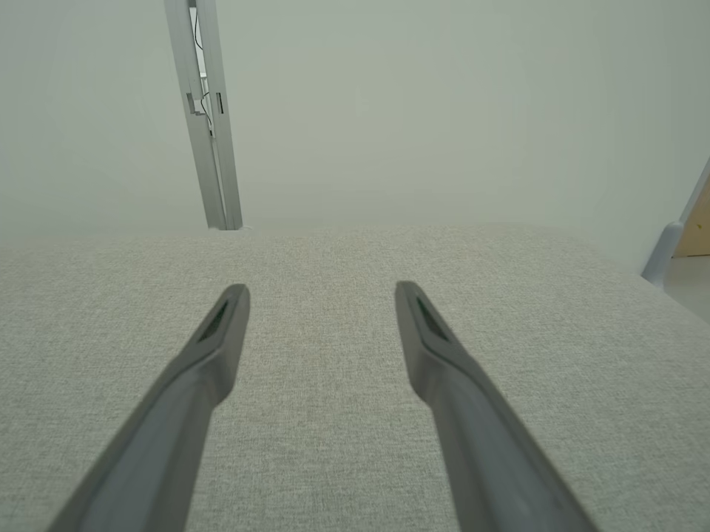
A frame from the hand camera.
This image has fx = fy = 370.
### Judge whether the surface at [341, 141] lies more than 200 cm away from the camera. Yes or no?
no

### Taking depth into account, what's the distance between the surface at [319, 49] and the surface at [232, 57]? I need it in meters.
The distance is about 0.151 m.

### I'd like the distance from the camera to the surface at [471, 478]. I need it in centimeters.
6.5 cm.

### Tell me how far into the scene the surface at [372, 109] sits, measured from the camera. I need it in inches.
Somewhere near 26.5 in.

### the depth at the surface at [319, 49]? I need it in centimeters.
Around 61.2 cm.

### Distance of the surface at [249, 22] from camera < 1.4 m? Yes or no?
yes

